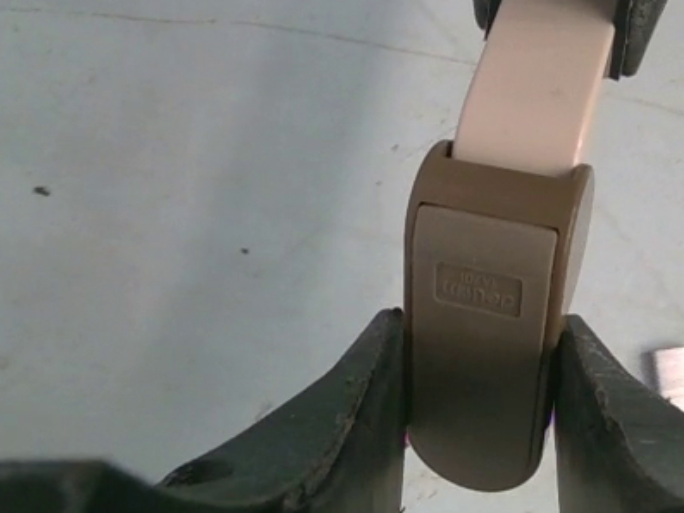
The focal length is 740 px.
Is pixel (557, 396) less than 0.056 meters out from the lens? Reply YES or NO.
NO
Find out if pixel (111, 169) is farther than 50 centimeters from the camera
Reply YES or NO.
NO
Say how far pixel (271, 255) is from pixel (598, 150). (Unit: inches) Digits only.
4.3
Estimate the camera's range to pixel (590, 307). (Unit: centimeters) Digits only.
22.1
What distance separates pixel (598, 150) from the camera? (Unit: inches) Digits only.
9.0
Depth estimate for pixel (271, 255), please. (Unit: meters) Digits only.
0.234
